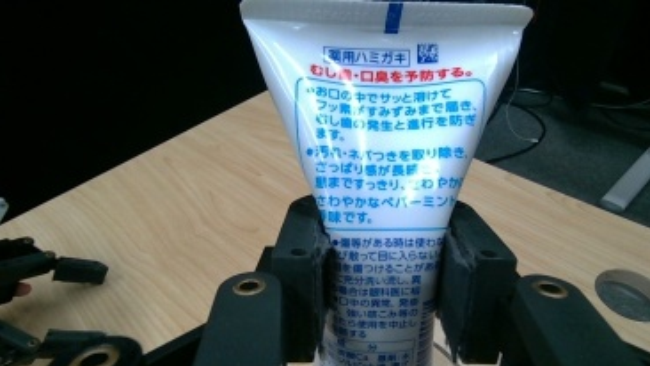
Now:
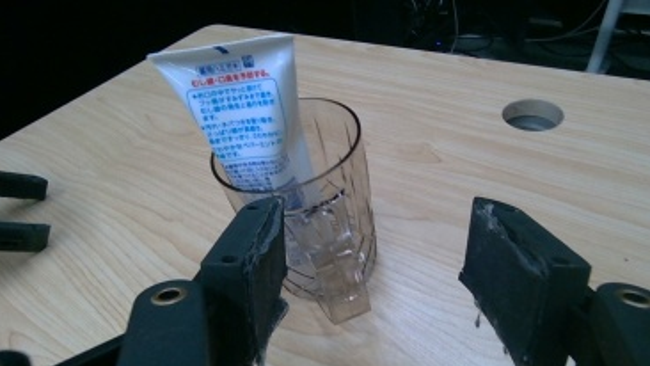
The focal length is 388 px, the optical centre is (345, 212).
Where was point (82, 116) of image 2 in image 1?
[147, 178]
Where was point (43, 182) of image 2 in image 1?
[104, 269]
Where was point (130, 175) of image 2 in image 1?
[189, 272]
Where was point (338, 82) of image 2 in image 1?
hidden
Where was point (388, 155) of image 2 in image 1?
hidden
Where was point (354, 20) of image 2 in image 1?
hidden
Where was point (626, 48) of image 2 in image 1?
out of view
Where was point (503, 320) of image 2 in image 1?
on the gripper
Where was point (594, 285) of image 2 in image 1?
out of view
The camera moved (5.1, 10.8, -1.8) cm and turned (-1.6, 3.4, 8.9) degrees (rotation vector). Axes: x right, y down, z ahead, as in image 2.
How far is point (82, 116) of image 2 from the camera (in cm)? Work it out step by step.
Same point in image 1: (147, 178)
Lens distortion: small
Without the rotation = (147, 178) rotated by (1.6, -3.4, -8.9) degrees = (113, 200)
Shift in y = 200 - 116 = 84 px
Pixels from centre = 200 - 212 = -12 px
Depth = (focal length * move down - pixels from centre * move ahead) / shift = (388 * 10.8 - (-12) * (-1.8)) / 84 = (4190.4 - 21.6) / 84 = 4168.8 / 84 = 49.6 cm
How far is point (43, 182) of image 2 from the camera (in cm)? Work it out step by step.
Same point in image 1: (104, 269)
Lens distortion: small
Without the rotation = (104, 269) rotated by (1.6, -3.4, -8.9) degrees = (84, 300)
Shift in y = 300 - 182 = 118 px
Pixels from centre = 300 - 212 = 88 px
Depth = (focal length * move down - pixels from centre * move ahead) / shift = (388 * 10.8 - 88 * (-1.8)) / 118 = (4190.4 - (-158.4)) / 118 = 4348.8 / 118 = 36.9 cm
